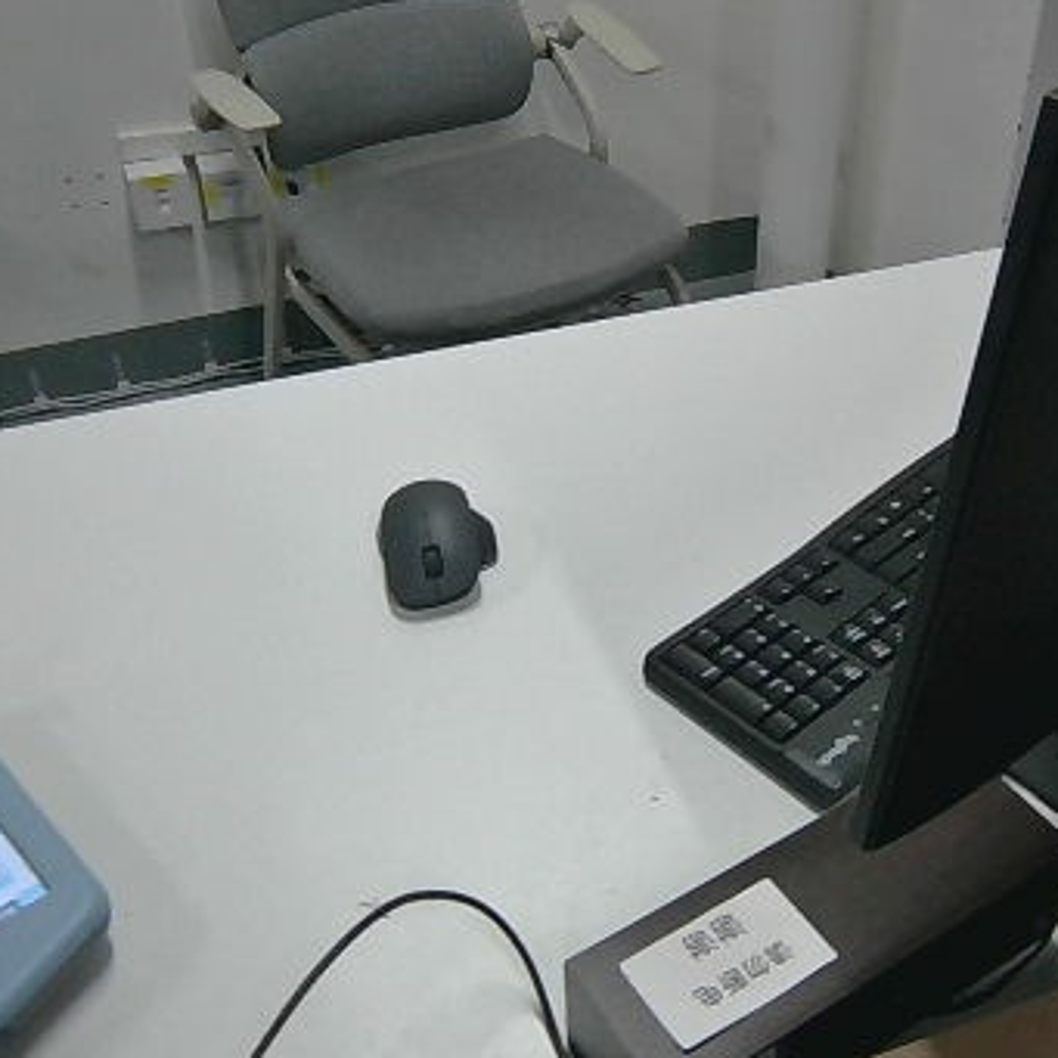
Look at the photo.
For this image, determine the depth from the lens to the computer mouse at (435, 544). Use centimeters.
87.0 centimeters
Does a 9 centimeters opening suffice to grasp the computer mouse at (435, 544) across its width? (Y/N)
Y
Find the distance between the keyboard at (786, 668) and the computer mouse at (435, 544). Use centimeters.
22.8 centimeters
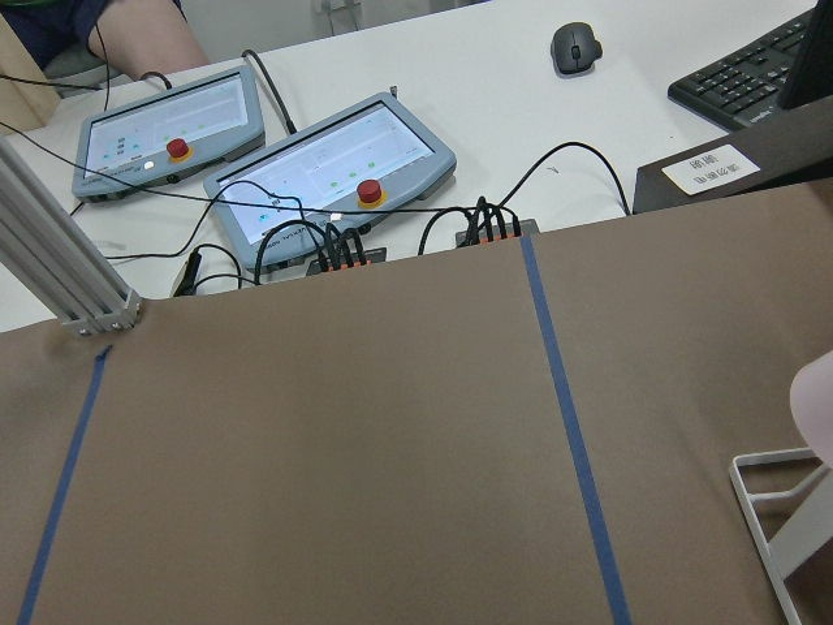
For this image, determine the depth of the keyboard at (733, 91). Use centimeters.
75.9 centimeters
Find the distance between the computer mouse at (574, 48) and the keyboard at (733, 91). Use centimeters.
22.9 centimeters
